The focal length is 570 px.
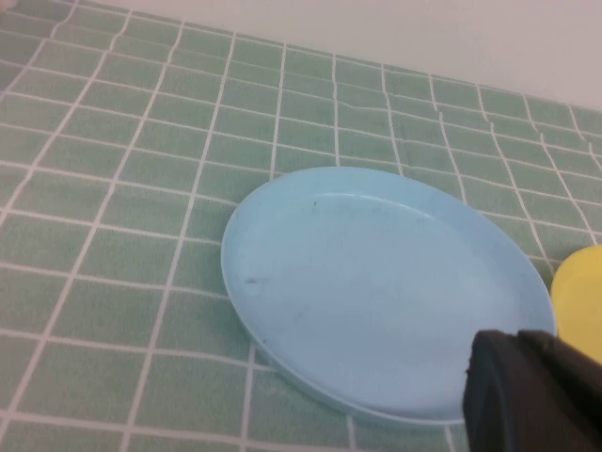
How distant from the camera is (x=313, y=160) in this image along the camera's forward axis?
427mm

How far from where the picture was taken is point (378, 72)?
566mm

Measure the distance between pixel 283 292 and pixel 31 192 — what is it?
0.165m

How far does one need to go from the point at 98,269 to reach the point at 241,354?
0.093 metres

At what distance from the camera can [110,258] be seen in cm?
31.6

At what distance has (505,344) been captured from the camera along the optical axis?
105 mm

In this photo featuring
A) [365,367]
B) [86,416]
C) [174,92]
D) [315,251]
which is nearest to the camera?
[86,416]

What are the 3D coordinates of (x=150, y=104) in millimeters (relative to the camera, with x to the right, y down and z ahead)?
(-118, -98, 444)

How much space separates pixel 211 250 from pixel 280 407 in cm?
10.7

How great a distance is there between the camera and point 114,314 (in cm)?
28.8

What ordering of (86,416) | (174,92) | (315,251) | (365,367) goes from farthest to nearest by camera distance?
(174,92) → (315,251) → (365,367) → (86,416)

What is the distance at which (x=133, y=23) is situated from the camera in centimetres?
55.0

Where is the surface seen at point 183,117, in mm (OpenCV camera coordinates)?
(-91, -87, 439)

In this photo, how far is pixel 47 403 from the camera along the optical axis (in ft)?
0.813

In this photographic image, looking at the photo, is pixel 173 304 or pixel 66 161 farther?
pixel 66 161

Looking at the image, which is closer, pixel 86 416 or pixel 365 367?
pixel 86 416

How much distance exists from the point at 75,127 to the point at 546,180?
364 mm

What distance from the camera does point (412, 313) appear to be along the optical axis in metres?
0.328

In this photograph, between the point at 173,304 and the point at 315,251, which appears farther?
the point at 315,251

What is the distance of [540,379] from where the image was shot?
0.303 feet

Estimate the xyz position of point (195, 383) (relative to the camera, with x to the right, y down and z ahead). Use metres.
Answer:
(-0.050, 0.070, 0.265)

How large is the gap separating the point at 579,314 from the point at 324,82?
29.7cm

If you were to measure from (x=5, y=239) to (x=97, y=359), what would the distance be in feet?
0.327
